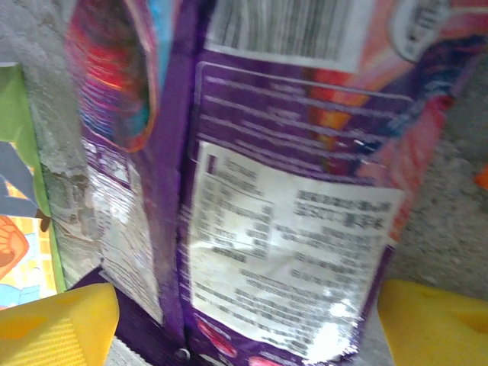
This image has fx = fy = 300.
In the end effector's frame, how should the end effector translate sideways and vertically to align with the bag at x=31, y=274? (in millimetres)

Left by 132 millimeters, then down by 56 millimeters.

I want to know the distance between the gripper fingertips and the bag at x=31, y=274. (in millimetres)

Approx. 161 millimeters.

